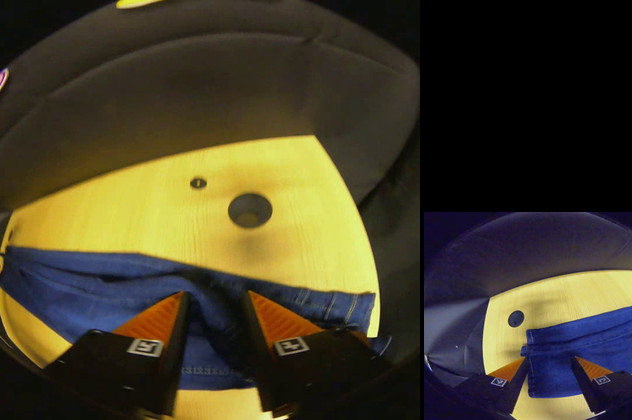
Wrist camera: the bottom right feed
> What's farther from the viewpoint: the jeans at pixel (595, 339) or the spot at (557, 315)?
The spot at (557, 315)
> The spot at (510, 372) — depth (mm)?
Around 101 mm
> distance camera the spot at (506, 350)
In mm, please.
Around 246 mm
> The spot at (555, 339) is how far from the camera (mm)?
Around 196 mm
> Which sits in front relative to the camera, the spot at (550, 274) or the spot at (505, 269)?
The spot at (505, 269)
